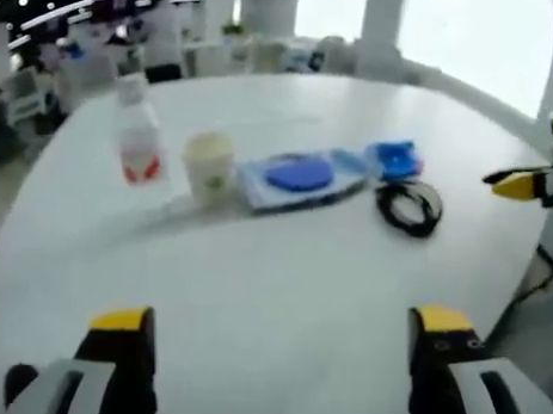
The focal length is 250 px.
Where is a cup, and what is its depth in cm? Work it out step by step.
Position in the image: (207, 155)
Edge pixels: (185, 168), (232, 168)
Apparent size = 232 − 185 = 47 px
True size ≈ 5.5 cm
Distance = focal length × true size / apparent size = 250 × 5.5 / 47 = 29.3 cm
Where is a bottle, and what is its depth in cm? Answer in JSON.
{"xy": [141, 149], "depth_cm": 23.1}
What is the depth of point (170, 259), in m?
0.25
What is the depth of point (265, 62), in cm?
282.3
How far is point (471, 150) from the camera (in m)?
0.63
